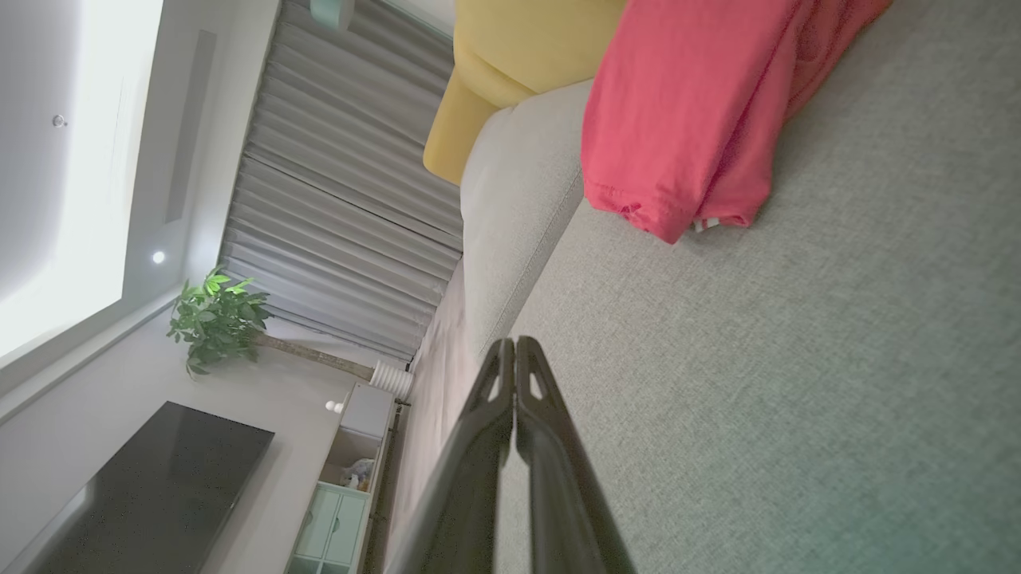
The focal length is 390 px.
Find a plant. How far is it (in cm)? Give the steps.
Pixel: (216, 319)
Endpoints: (202, 374), (231, 278)
Span in the image = √((231 - 202)² + (374 - 278)²) = 100 px
Actual span ≈ 79.2 cm
Depth = focal length · actual span / span in the image = 390 · 79.2 / 100 = 308.9 cm
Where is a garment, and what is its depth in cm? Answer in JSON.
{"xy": [686, 112], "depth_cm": 19.3}
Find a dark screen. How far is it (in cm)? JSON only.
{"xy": [151, 485], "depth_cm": 204.6}
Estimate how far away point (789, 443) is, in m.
0.13
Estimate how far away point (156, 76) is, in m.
2.41
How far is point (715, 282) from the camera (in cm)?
18.3
